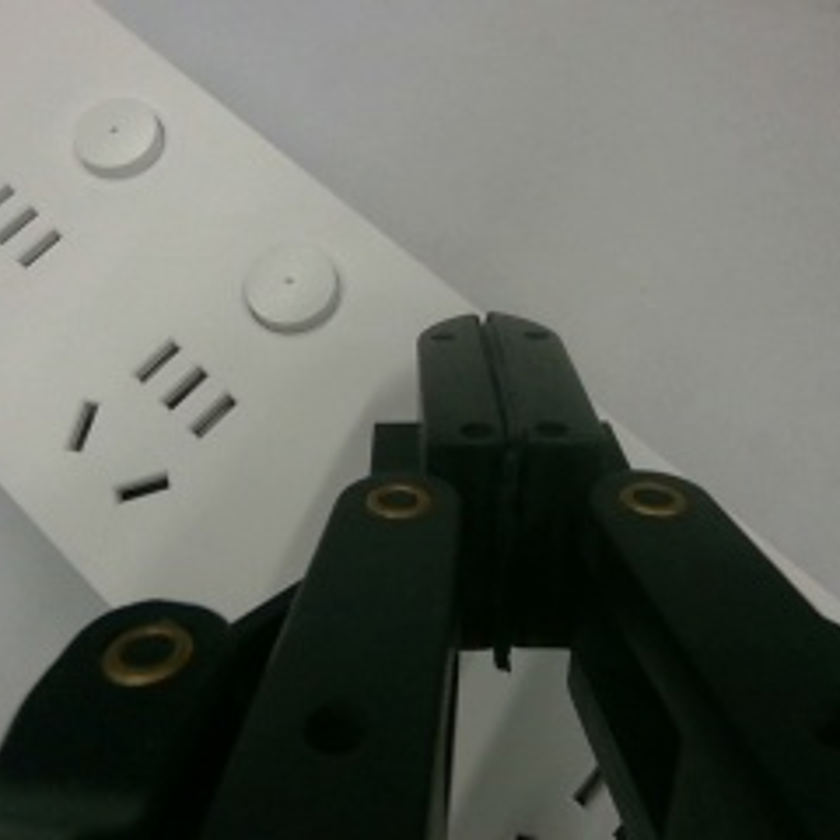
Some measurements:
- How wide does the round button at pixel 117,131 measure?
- 0.6 in
